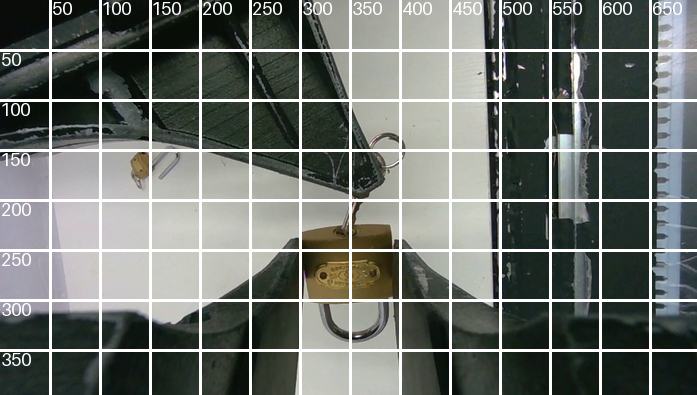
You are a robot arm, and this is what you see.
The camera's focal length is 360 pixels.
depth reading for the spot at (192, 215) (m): 0.471
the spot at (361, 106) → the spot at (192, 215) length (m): 0.274
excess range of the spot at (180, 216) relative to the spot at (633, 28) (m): 0.222
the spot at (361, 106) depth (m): 0.356
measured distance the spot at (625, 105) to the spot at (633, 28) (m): 0.055
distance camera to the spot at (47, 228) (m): 0.615
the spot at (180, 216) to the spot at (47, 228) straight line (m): 0.331
